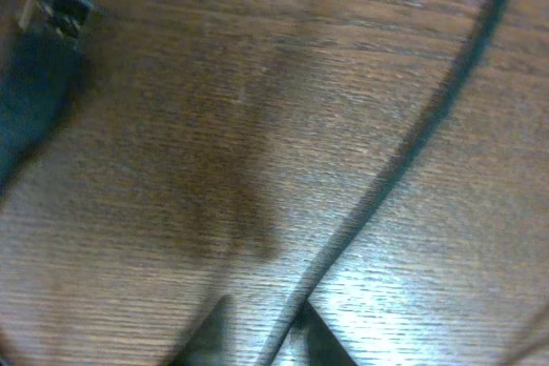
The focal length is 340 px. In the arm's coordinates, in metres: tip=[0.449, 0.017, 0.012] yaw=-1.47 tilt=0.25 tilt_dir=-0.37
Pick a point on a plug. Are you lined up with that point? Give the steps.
Plug: at (42, 63)
Spot straight below the gripper: (260, 282)
Gap right in the image ≈ -0.061 m
Gap up in the image ≈ 0.067 m
Image right, in the arm's axes = (cos(yaw), sin(yaw)) = (cos(-1.47), sin(-1.47)) = (0.101, -0.995)
Image up, in the arm's axes = (-sin(yaw), cos(yaw)) = (0.995, 0.101)
Move = gap right * image right + gap up * image up = -0.061 * (0.101, -0.995) + 0.067 * (0.995, 0.101) = (0.061, 0.067) m
Target = tip + move = (0.449, 0.017) + (0.061, 0.067) = (0.510, 0.084) m
Distance to move = sqrt(0.061^2 + 0.067^2) = 0.091 m
Lined up (within 0.02 m)? 0.091 >= 0.02, so no
